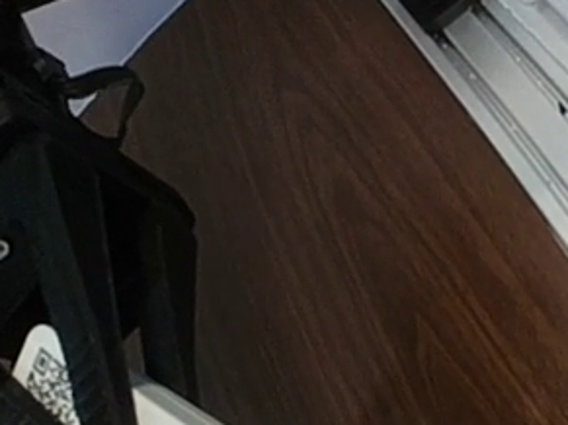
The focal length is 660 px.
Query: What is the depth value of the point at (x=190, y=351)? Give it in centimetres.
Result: 15.8 cm
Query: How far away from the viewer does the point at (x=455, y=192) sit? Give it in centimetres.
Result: 34.7 cm
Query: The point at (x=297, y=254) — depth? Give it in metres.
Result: 0.403 m
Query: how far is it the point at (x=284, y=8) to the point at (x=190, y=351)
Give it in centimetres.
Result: 39.0 cm
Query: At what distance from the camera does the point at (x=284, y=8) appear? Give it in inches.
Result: 19.6 in
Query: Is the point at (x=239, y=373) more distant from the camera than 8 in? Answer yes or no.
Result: yes
